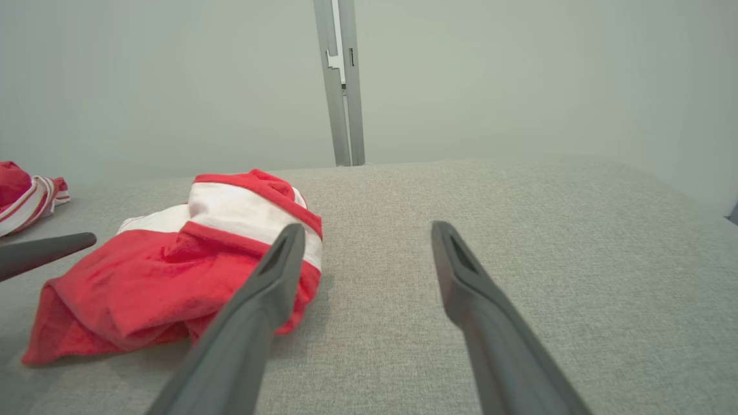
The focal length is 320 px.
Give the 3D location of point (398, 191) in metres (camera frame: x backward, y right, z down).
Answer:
(-0.391, 0.036, -0.019)

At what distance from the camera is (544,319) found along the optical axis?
22.8cm

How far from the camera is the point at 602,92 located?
2.251 feet

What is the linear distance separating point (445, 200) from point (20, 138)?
1.06 m

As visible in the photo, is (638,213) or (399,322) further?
(638,213)

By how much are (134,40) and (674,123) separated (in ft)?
3.91

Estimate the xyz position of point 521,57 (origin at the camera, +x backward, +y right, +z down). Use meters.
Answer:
(-0.663, 0.314, -0.309)

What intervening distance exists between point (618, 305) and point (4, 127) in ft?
4.06

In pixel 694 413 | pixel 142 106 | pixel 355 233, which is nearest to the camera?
pixel 694 413

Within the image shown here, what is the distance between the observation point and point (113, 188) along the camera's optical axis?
47.0 centimetres

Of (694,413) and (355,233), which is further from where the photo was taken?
(355,233)

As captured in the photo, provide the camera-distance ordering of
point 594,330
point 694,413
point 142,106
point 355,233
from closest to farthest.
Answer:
point 694,413 < point 594,330 < point 355,233 < point 142,106

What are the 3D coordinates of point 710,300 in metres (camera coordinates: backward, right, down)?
(-0.234, 0.253, 0.069)

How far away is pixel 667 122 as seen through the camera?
0.71m

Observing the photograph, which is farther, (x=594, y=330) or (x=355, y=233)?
(x=355, y=233)

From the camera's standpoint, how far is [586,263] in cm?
27.2

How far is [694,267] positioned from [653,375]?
0.13 metres

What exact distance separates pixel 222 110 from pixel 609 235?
74.5cm

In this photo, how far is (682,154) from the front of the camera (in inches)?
29.38

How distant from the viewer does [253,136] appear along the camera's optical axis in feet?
2.48

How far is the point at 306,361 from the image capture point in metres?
0.21

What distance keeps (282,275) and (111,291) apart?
156mm

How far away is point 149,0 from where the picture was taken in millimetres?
605
